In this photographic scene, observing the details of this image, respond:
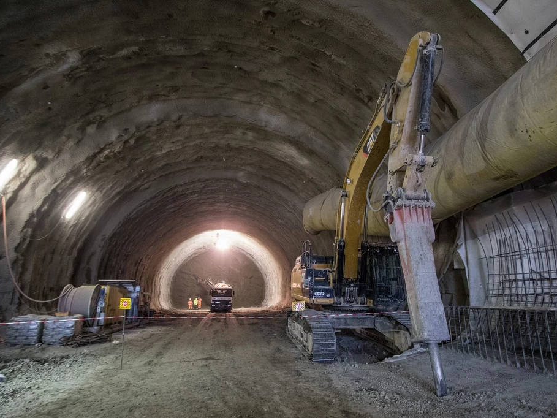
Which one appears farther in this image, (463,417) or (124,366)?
(124,366)

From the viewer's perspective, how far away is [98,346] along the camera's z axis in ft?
27.9

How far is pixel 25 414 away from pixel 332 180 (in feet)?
29.3

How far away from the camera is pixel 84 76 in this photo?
745cm

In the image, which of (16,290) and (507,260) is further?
(16,290)

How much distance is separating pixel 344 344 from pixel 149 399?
5.21 meters

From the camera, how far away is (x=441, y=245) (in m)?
7.58

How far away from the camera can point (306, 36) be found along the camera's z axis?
6964mm

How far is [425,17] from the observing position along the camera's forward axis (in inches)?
227

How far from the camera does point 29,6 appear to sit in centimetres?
561

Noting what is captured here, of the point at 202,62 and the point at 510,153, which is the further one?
the point at 202,62

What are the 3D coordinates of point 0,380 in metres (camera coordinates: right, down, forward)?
(-3.82, 2.36, 5.35)

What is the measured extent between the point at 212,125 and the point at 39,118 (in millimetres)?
4266

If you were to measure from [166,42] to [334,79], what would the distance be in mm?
3381

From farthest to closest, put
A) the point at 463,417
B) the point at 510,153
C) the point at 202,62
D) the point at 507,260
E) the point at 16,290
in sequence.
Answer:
the point at 16,290 → the point at 202,62 → the point at 507,260 → the point at 510,153 → the point at 463,417

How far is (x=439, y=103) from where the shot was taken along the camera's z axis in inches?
267

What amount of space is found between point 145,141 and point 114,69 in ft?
10.6

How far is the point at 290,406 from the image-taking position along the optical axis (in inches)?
166

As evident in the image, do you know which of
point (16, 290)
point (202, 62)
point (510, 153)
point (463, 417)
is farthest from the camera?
point (16, 290)

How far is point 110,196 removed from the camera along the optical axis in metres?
12.4

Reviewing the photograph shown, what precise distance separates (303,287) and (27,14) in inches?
272

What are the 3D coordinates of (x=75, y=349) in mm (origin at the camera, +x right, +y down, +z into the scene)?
(-4156, 2887, 7935)

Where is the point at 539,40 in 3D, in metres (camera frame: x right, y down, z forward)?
(3.45, -2.23, 4.92)
